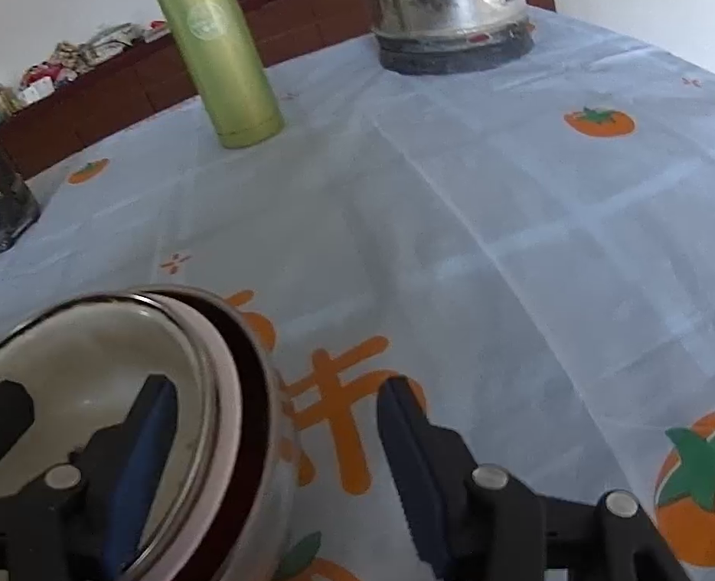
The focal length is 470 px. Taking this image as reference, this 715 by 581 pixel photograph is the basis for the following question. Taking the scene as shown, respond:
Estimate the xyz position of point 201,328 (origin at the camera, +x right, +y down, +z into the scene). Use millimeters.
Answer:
(-43, 11, 125)

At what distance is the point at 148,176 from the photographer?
15.24 inches

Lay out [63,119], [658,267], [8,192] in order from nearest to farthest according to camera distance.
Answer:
[658,267] < [8,192] < [63,119]

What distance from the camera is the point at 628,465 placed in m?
0.12

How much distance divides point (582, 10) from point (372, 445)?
232.4 cm

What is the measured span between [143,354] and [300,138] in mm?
252

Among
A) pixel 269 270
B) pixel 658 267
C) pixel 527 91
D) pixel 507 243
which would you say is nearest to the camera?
pixel 658 267

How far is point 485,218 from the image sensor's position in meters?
0.23

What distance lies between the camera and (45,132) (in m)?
1.77

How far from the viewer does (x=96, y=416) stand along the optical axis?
143 millimetres

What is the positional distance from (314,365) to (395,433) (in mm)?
92

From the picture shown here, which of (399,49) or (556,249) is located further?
(399,49)

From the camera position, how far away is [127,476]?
75 millimetres

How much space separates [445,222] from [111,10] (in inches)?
95.46

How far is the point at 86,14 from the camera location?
177.3cm

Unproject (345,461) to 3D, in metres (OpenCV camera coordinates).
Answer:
(-0.003, 0.058, 0.151)

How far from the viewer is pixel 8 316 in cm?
27.9

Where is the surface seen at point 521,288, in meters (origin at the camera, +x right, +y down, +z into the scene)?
(0.069, 0.000, 0.188)

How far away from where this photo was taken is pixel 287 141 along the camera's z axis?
353mm

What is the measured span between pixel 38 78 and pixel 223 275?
2381mm

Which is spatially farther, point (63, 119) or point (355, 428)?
point (63, 119)

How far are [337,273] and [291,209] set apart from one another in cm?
7.5

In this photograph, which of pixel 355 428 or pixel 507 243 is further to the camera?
pixel 507 243
